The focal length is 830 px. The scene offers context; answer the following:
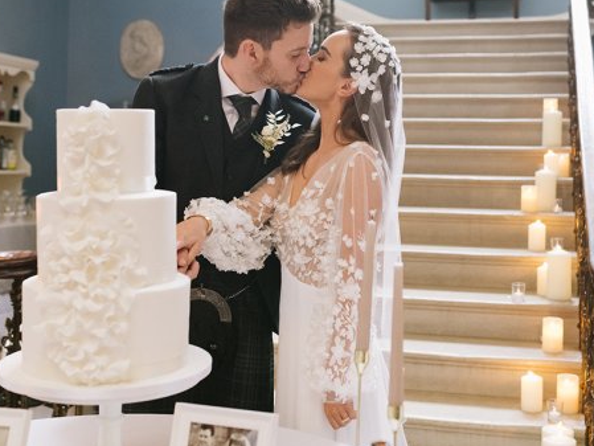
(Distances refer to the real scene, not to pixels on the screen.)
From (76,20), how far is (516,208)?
4.38 meters

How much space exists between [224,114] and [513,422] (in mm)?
1988

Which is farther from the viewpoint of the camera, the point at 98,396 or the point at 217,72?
the point at 217,72

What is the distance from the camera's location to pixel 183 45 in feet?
22.9

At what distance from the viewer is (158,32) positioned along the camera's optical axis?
23.2 ft

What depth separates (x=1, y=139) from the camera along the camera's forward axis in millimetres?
5980

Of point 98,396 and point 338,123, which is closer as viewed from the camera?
point 98,396

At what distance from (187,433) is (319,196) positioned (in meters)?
0.77

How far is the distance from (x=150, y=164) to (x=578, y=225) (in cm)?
285

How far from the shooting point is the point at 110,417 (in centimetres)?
131

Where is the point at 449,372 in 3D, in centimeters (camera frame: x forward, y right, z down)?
(368, 67, 66)

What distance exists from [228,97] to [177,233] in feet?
1.41

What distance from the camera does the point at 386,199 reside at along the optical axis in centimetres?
202

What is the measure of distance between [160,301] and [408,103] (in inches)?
178

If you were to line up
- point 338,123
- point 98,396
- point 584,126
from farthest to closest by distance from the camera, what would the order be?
point 584,126, point 338,123, point 98,396

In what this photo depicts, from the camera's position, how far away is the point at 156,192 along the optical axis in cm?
134

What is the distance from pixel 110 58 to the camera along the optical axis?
7161mm

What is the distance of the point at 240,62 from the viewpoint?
2.02m

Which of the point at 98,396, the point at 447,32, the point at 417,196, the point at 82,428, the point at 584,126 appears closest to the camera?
the point at 98,396

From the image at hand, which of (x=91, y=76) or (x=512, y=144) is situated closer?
(x=512, y=144)

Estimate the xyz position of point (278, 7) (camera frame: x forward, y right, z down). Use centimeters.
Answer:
(192, -4, -50)

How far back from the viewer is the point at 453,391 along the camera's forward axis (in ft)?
12.1

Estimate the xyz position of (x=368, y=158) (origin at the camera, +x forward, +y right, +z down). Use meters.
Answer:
(1.85, 0.16, -0.14)
